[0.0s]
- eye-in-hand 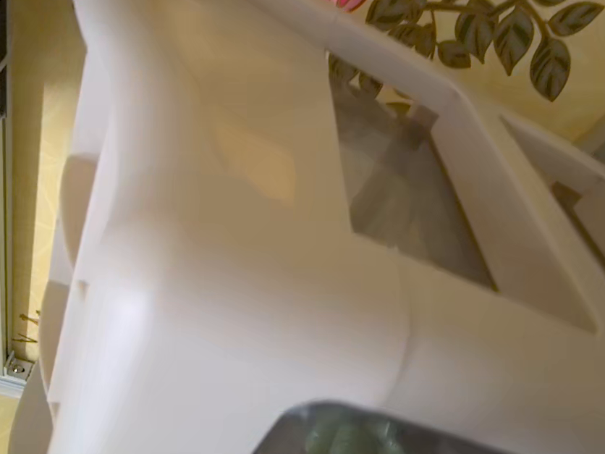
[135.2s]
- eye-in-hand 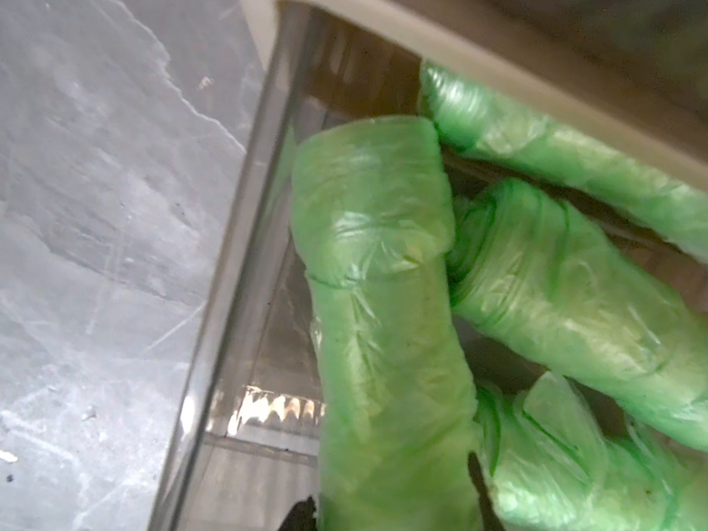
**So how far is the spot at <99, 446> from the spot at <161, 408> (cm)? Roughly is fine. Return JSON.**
{"estimate_cm": 2}

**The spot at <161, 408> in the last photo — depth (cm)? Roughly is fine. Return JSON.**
{"estimate_cm": 15}

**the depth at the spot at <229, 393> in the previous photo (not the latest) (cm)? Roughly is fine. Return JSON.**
{"estimate_cm": 7}

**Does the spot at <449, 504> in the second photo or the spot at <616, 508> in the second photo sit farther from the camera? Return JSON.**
{"estimate": "spot at <616, 508> in the second photo"}

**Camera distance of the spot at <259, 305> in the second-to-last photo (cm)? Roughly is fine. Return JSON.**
{"estimate_cm": 6}

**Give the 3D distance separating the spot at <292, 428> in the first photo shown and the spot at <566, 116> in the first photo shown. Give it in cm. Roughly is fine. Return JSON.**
{"estimate_cm": 36}

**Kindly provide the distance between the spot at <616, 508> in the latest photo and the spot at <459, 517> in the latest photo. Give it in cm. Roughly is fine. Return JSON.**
{"estimate_cm": 8}

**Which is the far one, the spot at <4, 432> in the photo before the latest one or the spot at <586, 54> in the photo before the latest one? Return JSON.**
{"estimate": "spot at <4, 432> in the photo before the latest one"}

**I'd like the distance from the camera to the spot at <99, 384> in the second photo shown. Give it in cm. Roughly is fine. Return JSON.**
{"estimate_cm": 14}

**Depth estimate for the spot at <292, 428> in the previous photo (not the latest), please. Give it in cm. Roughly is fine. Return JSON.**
{"estimate_cm": 7}

